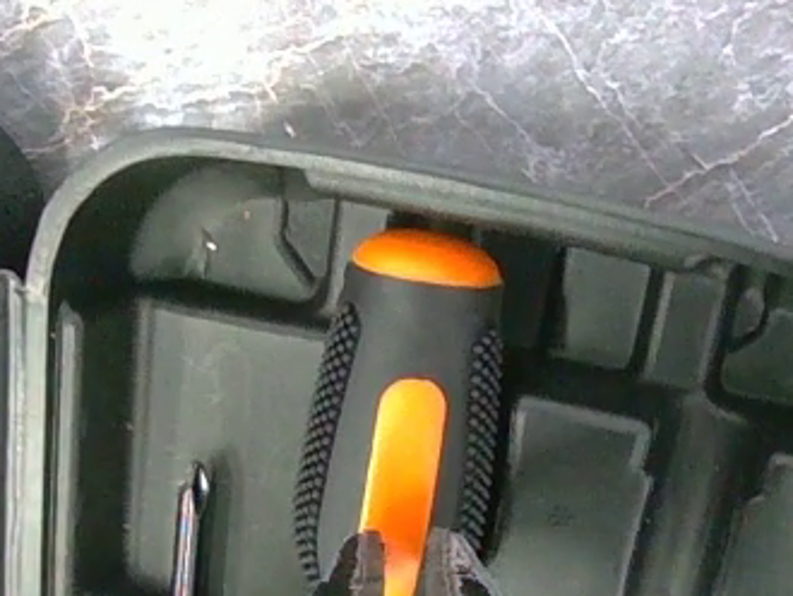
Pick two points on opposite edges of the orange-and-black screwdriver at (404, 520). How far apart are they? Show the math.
Real span ≈ 3.0 cm
Endpoints: (296, 500), (482, 535)
Span in pixels = √((482 − 296)² + (535 − 500)²) = 189 px
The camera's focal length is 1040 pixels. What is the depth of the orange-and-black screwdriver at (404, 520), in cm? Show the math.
Depth = focal length × real span / span in pixels = 1040 × 3.0 / 189 = 16.5 cm
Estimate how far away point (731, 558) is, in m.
0.153
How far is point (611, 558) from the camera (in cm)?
15.7
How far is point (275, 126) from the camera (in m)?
0.178
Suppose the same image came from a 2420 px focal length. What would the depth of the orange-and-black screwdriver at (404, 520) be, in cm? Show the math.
Depth = focal length × real span / span in pixels = 2420 × 3.0 / 189 = 38.4 cm
